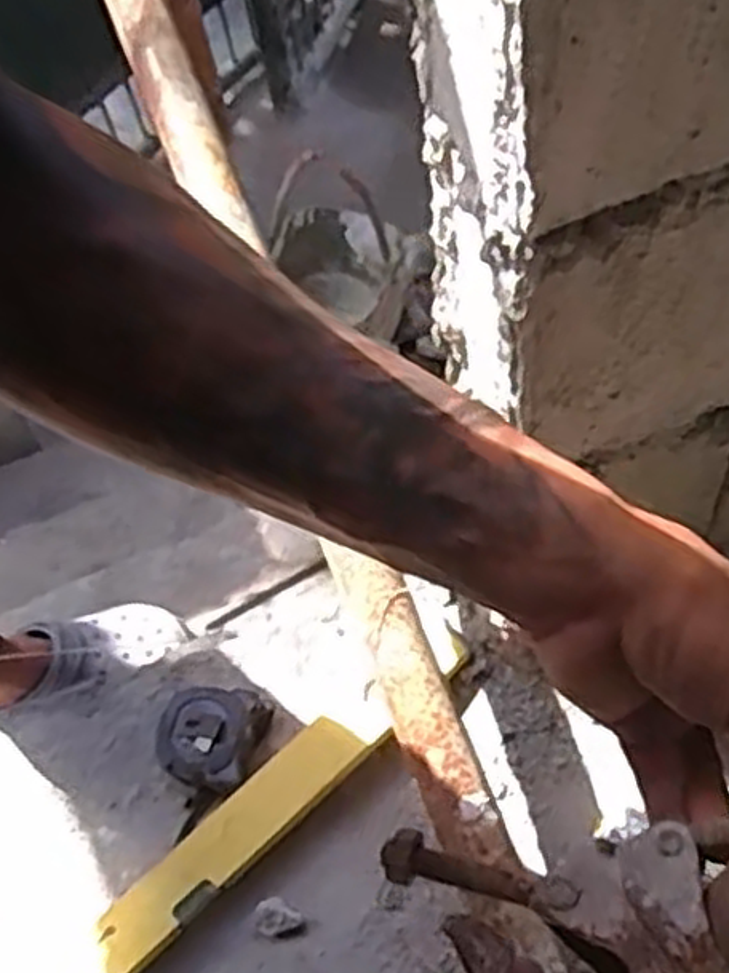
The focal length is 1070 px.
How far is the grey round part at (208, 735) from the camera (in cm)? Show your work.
Edge pixels: (216, 687), (217, 794)
Actual size: about 9.2 cm
Size in the image = sqrt((217 - 216)^2 + (794 - 687)^2) = 107 px
Depth = focal length * actual size / size in the image = 1070 * 9.2 / 107 = 92.0 cm
